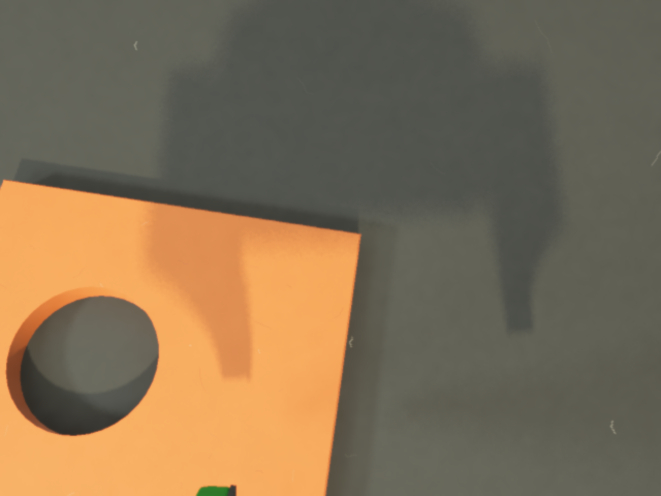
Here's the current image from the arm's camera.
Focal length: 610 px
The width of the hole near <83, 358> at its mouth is 40 millimetres.
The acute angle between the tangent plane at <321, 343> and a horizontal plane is 0 degrees.
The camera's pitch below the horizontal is 69 degrees.
